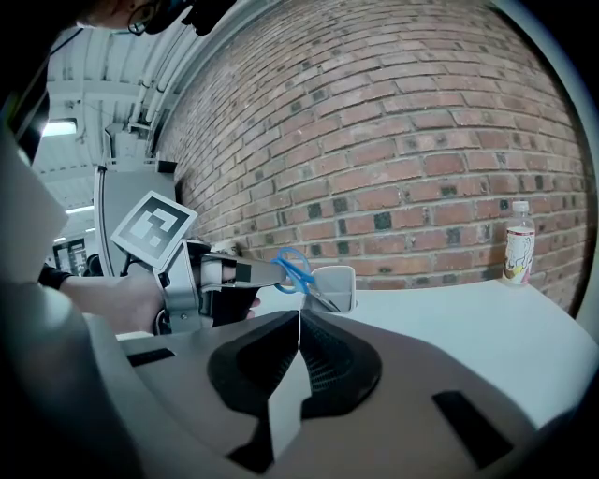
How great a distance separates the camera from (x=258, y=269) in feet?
0.509

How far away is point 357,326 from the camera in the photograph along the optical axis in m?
0.076

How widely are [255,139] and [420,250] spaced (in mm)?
625

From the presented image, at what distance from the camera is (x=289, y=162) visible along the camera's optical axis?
0.401m

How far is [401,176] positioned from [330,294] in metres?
0.307

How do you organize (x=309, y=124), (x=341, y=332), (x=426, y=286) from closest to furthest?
(x=341, y=332)
(x=426, y=286)
(x=309, y=124)

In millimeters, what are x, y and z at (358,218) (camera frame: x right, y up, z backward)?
(147, 53, -341)

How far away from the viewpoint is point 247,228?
54.2 cm

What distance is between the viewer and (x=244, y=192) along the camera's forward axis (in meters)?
0.514

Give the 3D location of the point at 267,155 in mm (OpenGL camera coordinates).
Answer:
(-114, 285, -435)

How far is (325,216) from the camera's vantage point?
1.257 ft

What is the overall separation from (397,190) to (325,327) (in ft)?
1.120

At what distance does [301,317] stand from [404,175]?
36.1cm

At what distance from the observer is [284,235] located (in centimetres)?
46.0

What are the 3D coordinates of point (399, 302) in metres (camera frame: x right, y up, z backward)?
(0.215, -0.139, -0.258)

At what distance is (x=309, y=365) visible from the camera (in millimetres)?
85

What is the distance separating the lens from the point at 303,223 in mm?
419

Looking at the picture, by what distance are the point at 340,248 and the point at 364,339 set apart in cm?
32.8

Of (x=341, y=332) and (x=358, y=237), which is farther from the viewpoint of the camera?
(x=358, y=237)

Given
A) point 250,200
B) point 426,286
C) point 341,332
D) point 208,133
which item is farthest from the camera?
point 208,133

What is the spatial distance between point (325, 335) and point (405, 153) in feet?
1.279

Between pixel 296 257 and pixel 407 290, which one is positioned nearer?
pixel 407 290

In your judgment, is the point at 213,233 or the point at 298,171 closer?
the point at 298,171
